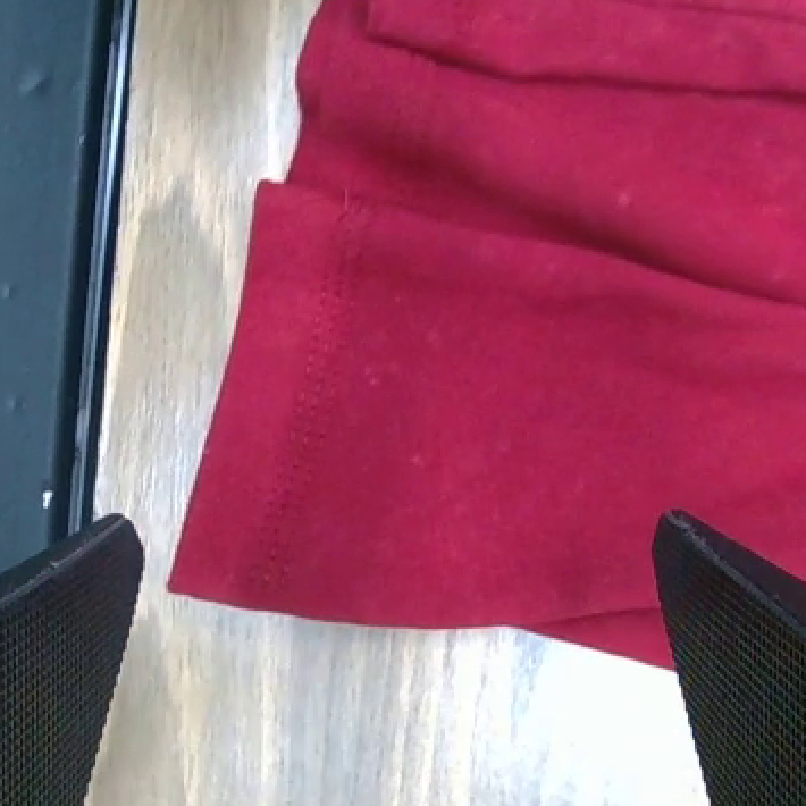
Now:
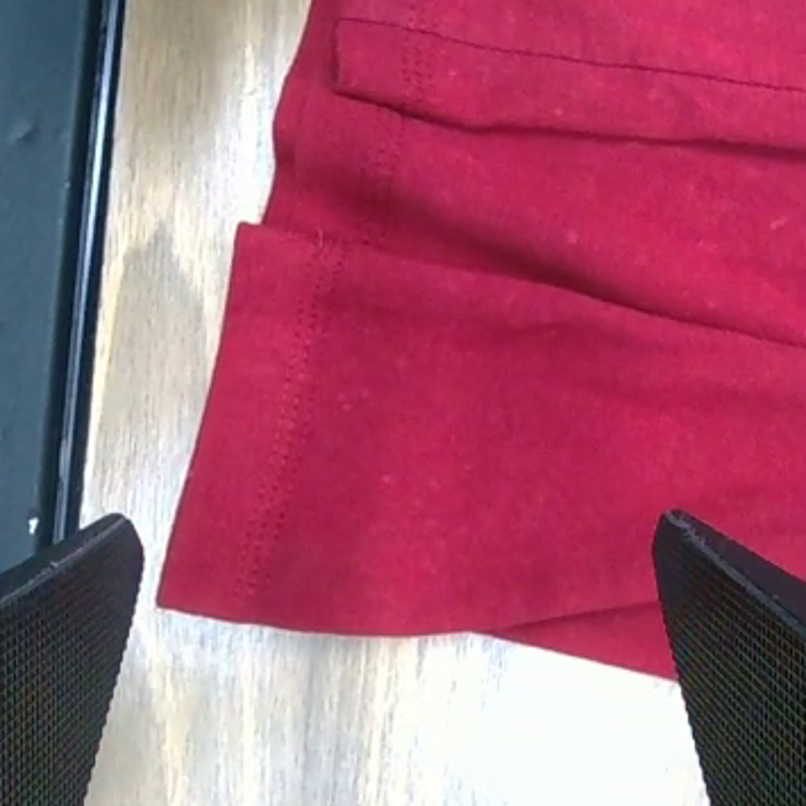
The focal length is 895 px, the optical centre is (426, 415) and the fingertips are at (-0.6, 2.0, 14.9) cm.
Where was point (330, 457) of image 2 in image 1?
[355, 435]
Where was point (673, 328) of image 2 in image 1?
[733, 301]
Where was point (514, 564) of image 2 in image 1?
[551, 555]
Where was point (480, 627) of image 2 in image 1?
[514, 622]
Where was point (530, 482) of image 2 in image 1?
[570, 467]
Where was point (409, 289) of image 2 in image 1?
[443, 255]
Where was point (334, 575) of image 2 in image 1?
[357, 562]
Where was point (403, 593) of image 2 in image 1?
[430, 583]
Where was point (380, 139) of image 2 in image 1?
[413, 89]
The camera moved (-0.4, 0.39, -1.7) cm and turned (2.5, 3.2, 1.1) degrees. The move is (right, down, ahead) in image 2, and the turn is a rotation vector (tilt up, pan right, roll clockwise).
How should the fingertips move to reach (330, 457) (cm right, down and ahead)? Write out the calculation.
Same point in image 1: (355, 435)
Lens distortion: small
Corrected for the turn = (355, 435) rotated by (-2.5, -3.2, -1.1) degrees = (305, 476)
Parallax in x = 305 - 330 = -25 px
Pixels from centre = 305 - 426 = -121 px
Depth = (focal length * move right - pixels from centre * move ahead) / parallax = (895 * (-0.4) - (-121) * (-1.7)) / (-25) = (-358 - 205.7) / (-25) = -563.7 / (-25) = 22.5 cm
Right of the camera = (x - centre x) * depth / focal length = (330 - 426) * 22.5 / 895 = -2.4 cm
Down from the camera = (y - centre y) * depth / focal length = (457 - 415) * 22.5 / 895 = 1.1 cm
From the fingertips = (right, down, depth) - fingertips = (-2.4, 1.1, 22.5) - (-0.6, 2.0, 14.9) = (-1.8, -0.9, 7.6) cm
Between the fingers? no
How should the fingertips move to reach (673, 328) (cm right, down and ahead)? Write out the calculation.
Same point in image 1: (733, 301)
Lens distortion: small
Corrected for the turn = (733, 301) rotated by (-2.5, -3.2, -1.1) degrees = (675, 337)
Parallax in y = 337 - 328 = 9 px, too small to triangulate
Estimated depth: about 22.1 cm
Right of the camera = (x - centre x) * depth / focal length = (673 - 426) * 22.1 / 895 = 6.1 cm
Down from the camera = (y - centre y) * depth / focal length = (328 - 415) * 22.1 / 895 = -2.1 cm
From the fingertips = (right, down, depth) - fingertips = (6.1, -2.1, 22.1) - (-0.6, 2.0, 14.9) = (6.7, -4.1, 7.2) cm
Between the fingers? no
